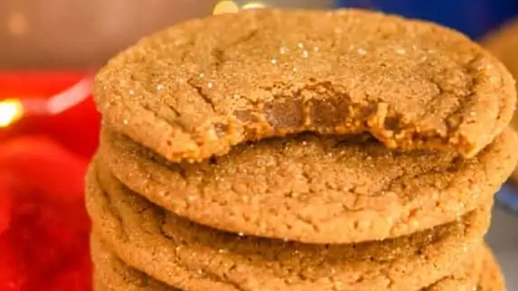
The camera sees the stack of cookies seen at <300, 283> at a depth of 14.2 inches.
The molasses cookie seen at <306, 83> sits 14.8 inches from the camera.
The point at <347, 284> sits 14.2 inches from the camera.
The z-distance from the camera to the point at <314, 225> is 14.0 inches.
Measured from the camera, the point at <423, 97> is 14.8 inches away.
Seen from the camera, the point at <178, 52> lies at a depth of 15.5 inches.
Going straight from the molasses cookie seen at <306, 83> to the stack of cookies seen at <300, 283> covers 1.5 inches.
